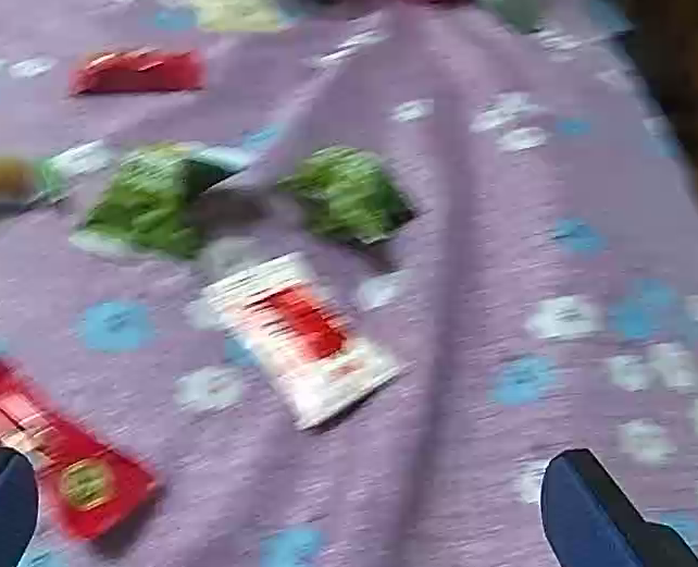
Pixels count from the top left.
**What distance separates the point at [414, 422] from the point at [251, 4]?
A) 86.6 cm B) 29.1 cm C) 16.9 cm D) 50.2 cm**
B

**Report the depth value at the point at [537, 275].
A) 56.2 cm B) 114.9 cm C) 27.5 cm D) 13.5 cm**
C

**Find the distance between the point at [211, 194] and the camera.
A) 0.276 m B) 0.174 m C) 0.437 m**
A

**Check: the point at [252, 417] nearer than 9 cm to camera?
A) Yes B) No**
B

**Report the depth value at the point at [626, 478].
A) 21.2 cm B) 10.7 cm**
A

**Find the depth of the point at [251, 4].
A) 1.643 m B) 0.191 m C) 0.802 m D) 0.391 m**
D

